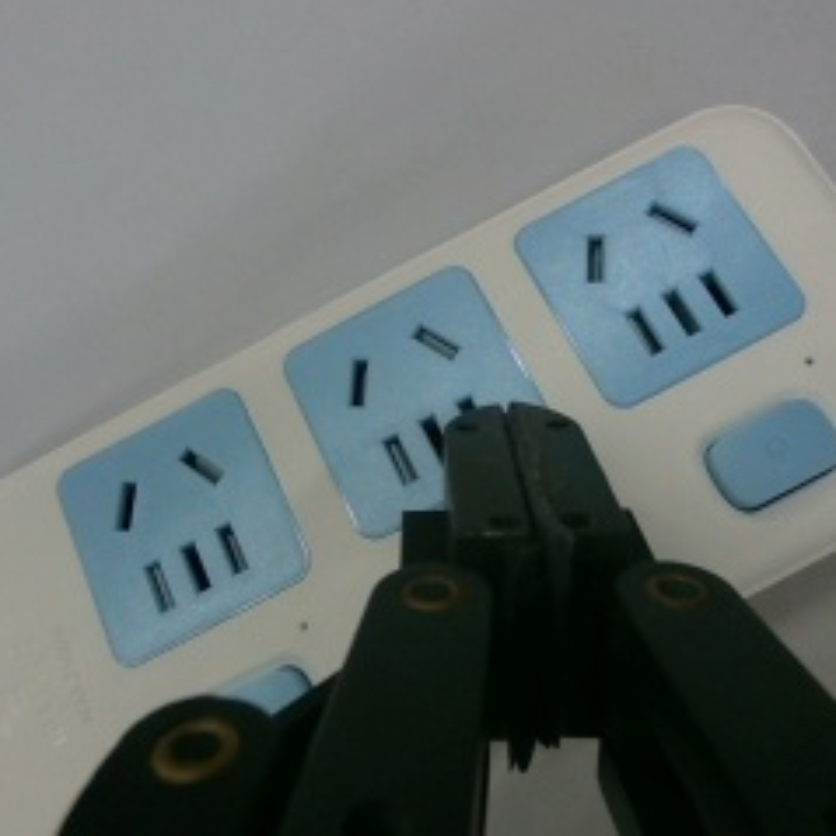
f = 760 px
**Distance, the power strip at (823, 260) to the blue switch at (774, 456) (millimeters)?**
34 millimeters

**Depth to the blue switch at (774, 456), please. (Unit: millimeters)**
111 millimeters

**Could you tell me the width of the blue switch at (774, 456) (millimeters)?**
12 millimeters

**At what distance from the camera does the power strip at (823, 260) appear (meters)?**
0.120 meters

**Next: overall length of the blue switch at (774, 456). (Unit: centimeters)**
1.9 centimeters

